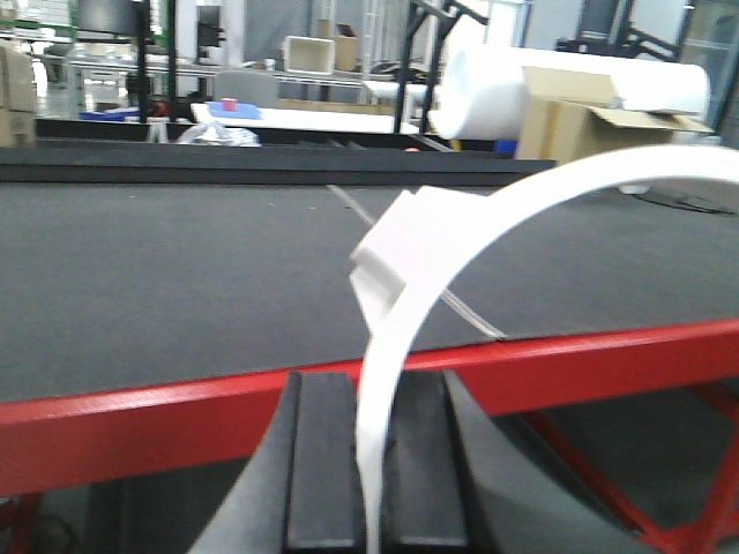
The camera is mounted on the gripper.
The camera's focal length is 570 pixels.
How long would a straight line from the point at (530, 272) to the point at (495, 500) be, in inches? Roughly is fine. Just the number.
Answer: 39
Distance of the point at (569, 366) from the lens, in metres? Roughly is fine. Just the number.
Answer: 0.74
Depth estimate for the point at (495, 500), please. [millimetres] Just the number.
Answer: 74
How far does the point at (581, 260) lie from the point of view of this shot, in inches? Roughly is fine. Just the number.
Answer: 45
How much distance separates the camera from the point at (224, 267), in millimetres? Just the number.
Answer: 894
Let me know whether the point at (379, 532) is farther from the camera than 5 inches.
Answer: no
